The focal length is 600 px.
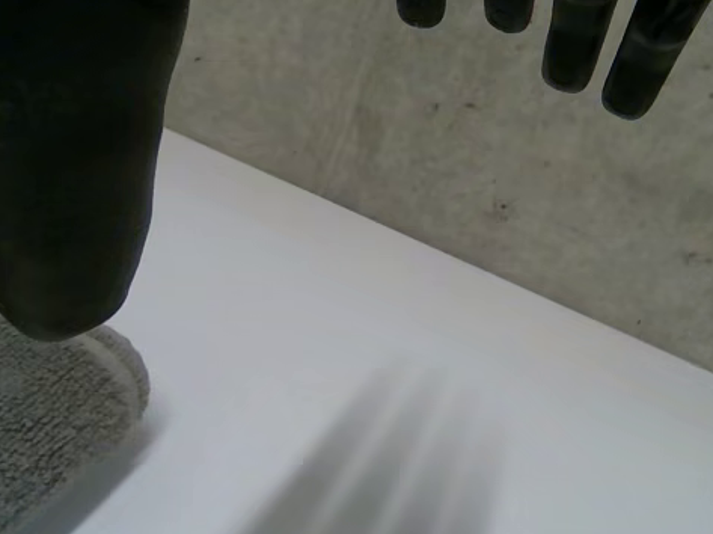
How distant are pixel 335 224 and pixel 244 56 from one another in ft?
0.81

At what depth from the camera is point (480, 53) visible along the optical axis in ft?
2.05

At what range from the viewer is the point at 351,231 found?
65.9cm

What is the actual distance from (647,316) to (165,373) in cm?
51.2

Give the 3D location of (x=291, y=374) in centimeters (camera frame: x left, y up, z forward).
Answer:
(4.1, -6.9, 38.8)

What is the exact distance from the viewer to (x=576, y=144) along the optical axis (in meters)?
0.61

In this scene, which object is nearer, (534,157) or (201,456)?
(201,456)

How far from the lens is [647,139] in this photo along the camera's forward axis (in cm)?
58.7

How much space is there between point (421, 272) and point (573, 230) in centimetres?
17.8

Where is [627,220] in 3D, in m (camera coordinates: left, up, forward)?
(-0.289, 0.049, 0.614)

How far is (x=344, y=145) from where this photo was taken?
70.9 centimetres

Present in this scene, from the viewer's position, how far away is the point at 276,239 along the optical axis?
567 millimetres

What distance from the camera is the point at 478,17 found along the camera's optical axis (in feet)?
2.01

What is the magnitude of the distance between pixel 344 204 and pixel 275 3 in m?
0.25

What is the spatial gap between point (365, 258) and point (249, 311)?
7.31 inches

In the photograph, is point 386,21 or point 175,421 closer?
point 175,421

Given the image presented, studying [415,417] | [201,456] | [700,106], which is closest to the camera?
[201,456]

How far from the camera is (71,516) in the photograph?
26.4cm

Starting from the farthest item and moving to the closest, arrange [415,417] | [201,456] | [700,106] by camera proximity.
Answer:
[700,106]
[415,417]
[201,456]

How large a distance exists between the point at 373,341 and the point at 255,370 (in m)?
0.11

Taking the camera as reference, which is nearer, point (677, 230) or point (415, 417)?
point (415, 417)

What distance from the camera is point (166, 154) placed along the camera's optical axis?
692 millimetres

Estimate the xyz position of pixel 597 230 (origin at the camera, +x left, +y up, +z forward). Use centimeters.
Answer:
(-26.2, 4.0, 62.8)
